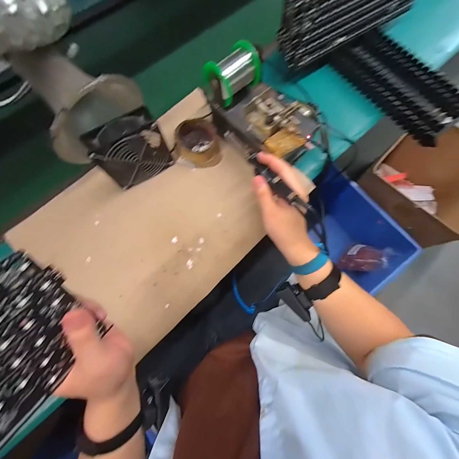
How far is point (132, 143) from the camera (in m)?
0.370
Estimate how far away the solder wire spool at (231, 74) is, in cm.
37.5
